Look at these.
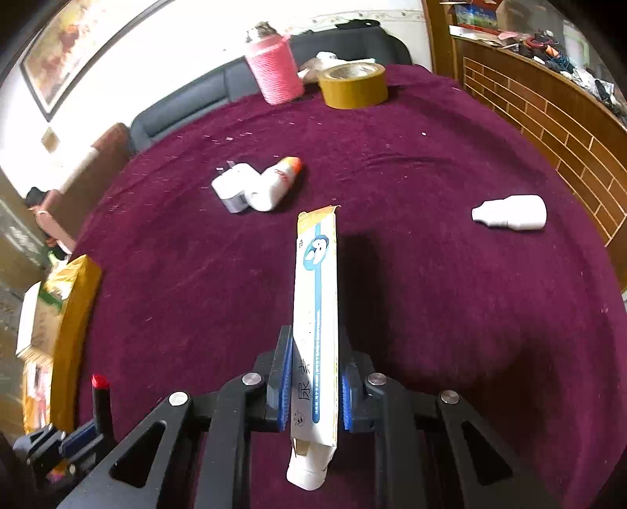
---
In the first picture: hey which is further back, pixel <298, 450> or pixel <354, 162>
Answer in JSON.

{"value": "pixel <354, 162>"}

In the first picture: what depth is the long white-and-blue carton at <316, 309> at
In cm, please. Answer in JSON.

{"value_cm": 10.4}

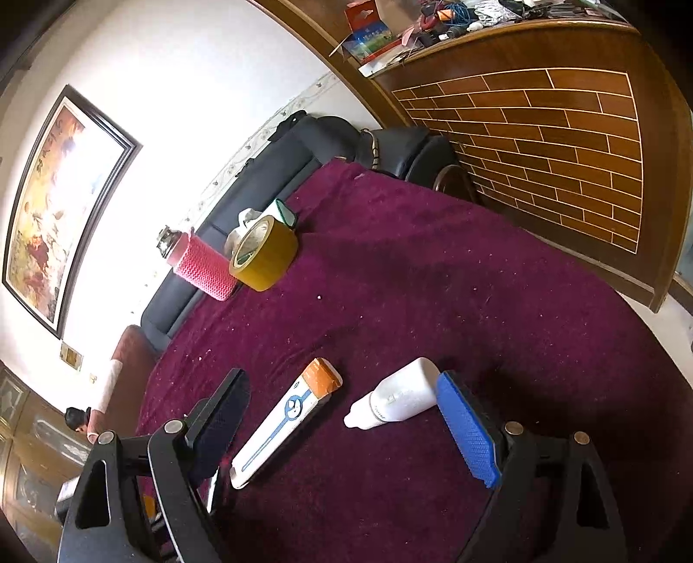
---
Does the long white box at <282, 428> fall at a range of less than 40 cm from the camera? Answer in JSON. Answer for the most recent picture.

{"value": true}

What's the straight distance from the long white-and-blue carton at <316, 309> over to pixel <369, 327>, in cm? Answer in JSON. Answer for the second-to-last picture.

{"value_cm": 4.9}

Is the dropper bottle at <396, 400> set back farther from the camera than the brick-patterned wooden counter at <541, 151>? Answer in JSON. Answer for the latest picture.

{"value": false}

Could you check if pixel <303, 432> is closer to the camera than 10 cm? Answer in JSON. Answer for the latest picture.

{"value": false}

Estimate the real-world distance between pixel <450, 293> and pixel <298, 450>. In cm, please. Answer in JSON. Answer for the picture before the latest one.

{"value_cm": 12.3}

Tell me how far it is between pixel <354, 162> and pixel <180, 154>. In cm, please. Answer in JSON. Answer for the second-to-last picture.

{"value_cm": 36.8}

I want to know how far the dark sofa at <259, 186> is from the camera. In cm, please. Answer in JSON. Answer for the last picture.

{"value_cm": 127.6}

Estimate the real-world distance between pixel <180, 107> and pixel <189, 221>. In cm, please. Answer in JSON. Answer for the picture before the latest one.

{"value_cm": 138.4}

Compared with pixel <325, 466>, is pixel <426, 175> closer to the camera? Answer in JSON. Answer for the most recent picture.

{"value": false}

